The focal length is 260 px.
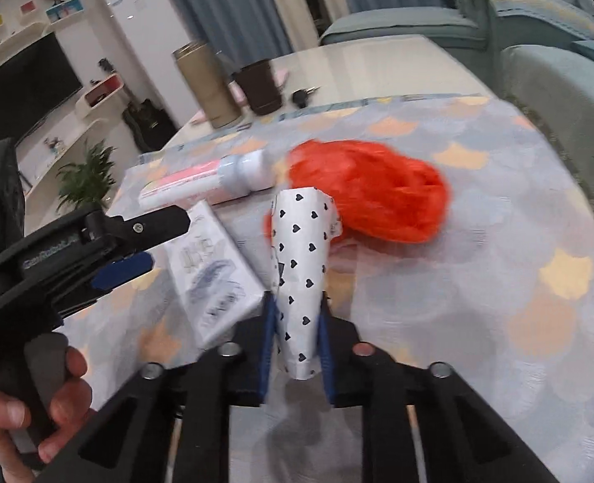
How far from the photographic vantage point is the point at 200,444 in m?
0.042

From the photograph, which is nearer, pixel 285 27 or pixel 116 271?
pixel 116 271

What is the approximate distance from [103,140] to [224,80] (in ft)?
4.260

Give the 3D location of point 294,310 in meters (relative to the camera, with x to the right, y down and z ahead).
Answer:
(-0.001, 0.029, 0.106)

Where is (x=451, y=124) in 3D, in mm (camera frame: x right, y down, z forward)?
(177, -133, 232)

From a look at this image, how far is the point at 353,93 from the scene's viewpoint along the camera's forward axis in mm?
360

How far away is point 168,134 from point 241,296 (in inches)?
88.53

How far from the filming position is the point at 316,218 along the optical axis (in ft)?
0.378

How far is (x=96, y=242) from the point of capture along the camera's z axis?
0.076 meters

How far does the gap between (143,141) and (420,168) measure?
2.215 meters

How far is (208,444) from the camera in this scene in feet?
0.138

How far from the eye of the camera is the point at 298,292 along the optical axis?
0.353ft

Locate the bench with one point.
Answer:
(525, 227)

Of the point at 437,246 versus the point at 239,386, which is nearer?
the point at 239,386

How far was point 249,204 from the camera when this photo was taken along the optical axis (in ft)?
0.838

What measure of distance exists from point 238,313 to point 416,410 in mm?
102

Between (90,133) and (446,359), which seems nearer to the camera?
(446,359)

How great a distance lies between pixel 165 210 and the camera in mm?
127
